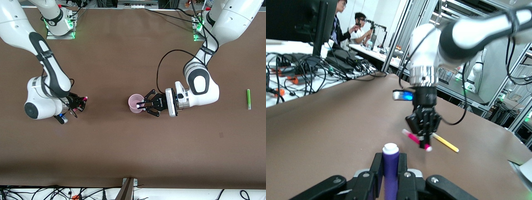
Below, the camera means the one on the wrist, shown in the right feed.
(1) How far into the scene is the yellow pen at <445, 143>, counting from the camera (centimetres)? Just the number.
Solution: 68.7
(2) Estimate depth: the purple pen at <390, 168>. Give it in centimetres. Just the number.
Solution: 14.4
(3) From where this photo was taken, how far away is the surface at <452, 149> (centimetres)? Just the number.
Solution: 67.1
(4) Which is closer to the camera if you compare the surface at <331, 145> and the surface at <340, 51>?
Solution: surface at <331, 145>
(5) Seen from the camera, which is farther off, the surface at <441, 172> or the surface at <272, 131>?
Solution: surface at <441, 172>
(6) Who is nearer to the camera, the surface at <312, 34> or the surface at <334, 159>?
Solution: surface at <334, 159>
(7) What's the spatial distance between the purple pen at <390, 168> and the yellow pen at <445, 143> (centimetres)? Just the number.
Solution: 59.1
